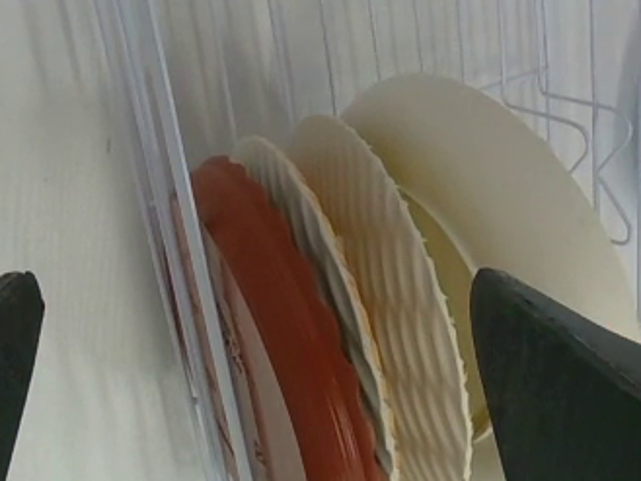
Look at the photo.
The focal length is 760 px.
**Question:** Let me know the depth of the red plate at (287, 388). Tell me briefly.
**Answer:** It's roughly 24 centimeters from the lens.

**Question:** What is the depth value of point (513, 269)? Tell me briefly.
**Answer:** I'd estimate 27 centimeters.

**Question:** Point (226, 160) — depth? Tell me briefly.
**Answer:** It's roughly 28 centimeters from the lens.

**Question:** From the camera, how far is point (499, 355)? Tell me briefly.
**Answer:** Approximately 13 centimeters.

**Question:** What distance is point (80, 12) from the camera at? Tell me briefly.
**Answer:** Its depth is about 33 centimeters.

